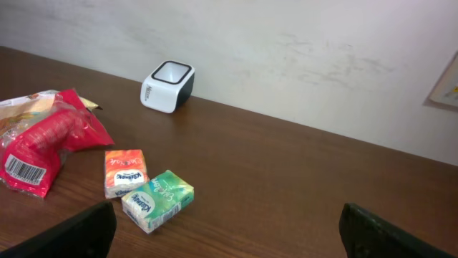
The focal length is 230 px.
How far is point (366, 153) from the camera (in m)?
0.551
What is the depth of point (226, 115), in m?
0.584
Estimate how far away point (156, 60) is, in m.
0.641
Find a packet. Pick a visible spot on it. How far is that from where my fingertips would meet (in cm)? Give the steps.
Where the fingertips would meet: pixel (226, 213), depth ≈ 9.5 cm
Packet: pixel (154, 201), depth ≈ 27.5 cm
Ahead = object depth - fingertip depth = 27.5 - 9.5 = 18.0 cm
Right of the fingertips ≈ -8.5 cm
Down from the fingertips ≈ 5.2 cm
Straight-line distance = √(ahead² + right² + down²) = √(18.0² + (-8.5)² + 5.2²) = 20.6 cm
